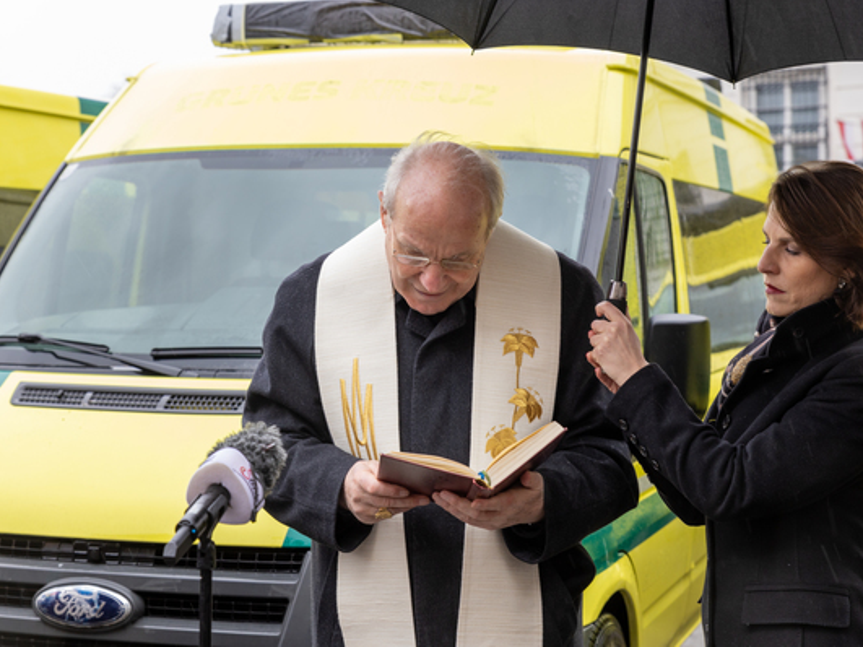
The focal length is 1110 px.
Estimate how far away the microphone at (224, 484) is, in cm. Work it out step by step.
Edge pixels: (252, 422), (173, 564)
Physical size across the line of sight ≈ 27.1 cm
Size in the image = sqrt((252 - 173)^2 + (564 - 422)^2) = 162 px
Distance = focal length * physical size / size in the image = 1110 * 27.1 / 162 = 185.7 cm
